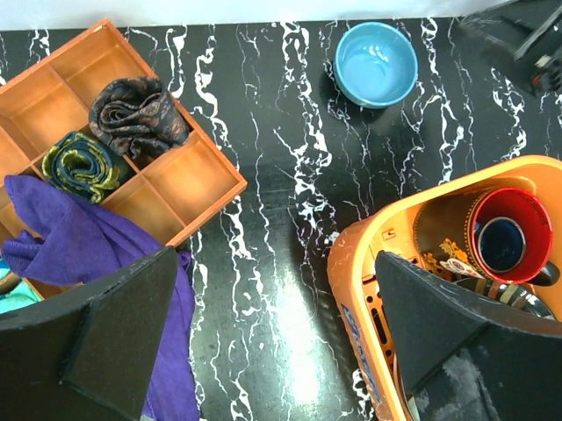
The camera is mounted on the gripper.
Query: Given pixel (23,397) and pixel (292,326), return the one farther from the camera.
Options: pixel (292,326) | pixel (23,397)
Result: pixel (292,326)
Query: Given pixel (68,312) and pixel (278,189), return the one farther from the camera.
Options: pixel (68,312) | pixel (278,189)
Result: pixel (278,189)
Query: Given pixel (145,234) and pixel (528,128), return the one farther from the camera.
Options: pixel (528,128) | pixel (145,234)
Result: pixel (528,128)
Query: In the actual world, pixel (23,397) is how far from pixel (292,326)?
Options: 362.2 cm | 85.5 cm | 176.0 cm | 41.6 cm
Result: 41.6 cm
